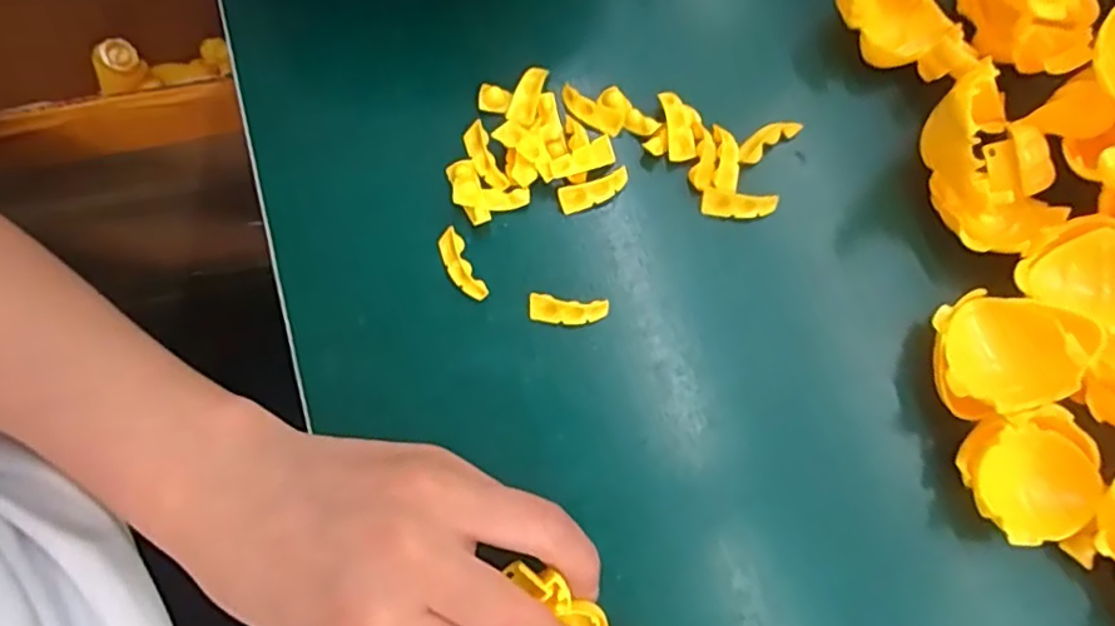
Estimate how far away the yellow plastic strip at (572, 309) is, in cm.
27.0
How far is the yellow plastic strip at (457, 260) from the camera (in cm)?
27.6
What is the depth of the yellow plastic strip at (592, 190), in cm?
28.4
